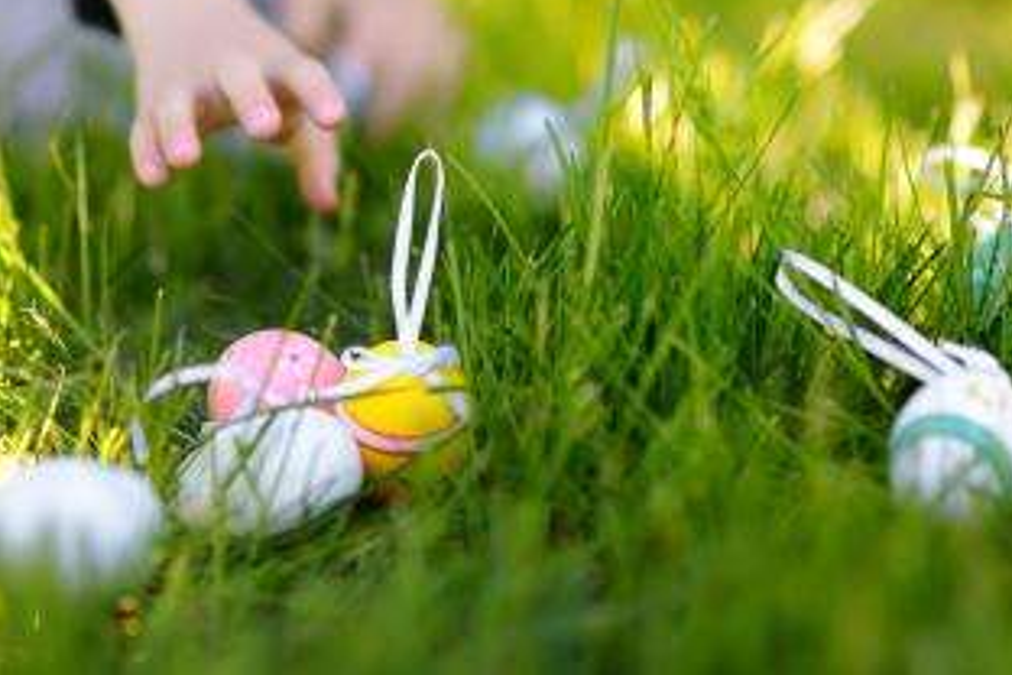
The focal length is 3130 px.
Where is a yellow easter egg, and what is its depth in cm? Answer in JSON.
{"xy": [403, 407], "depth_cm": 86.6}
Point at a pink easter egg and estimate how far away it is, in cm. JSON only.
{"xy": [270, 374], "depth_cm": 85.3}
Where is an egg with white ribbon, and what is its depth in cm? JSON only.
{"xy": [945, 410], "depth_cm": 82.2}
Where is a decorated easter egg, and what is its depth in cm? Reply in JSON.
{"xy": [63, 524], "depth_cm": 78.4}
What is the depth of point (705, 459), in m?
0.817
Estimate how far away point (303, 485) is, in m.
0.830
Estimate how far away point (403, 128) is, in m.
1.224
